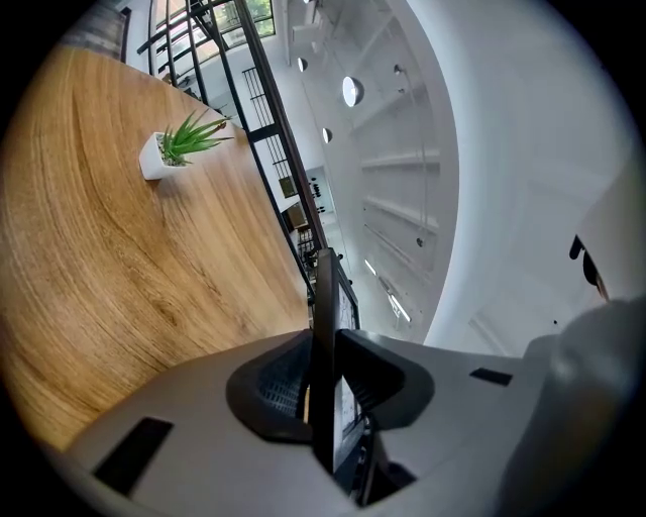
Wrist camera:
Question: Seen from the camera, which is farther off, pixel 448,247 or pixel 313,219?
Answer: pixel 448,247

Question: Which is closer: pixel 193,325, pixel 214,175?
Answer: pixel 193,325

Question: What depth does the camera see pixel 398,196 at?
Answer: ~149.1 inches

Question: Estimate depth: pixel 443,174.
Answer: ~40.2 inches

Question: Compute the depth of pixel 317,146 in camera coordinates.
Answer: ~188.7 inches

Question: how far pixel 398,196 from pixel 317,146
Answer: ~133.2 inches

